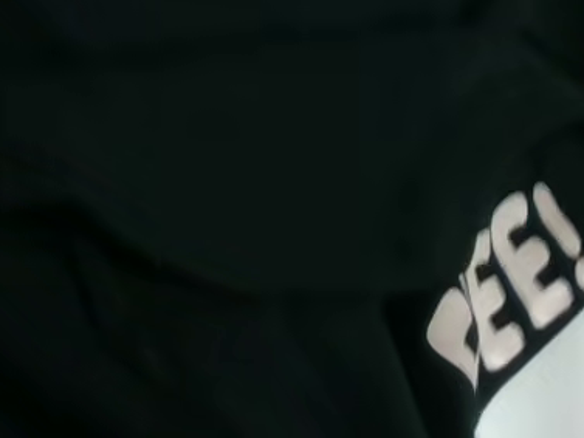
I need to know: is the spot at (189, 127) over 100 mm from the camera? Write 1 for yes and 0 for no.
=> 1
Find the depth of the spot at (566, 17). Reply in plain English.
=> From the lens, the spot at (566, 17) is about 512 mm away.
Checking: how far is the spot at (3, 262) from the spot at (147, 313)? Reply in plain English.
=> The distance of the spot at (3, 262) from the spot at (147, 313) is about 44 mm.
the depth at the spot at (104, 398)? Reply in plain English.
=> The estimated depth of the spot at (104, 398) from the camera is 214 mm.
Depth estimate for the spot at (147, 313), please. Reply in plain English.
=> In camera coordinates, the spot at (147, 313) has a depth of 234 mm.
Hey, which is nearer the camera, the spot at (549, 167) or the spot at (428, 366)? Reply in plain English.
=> Of the spot at (549, 167) and the spot at (428, 366), the one in front from the camera's view is the spot at (428, 366).
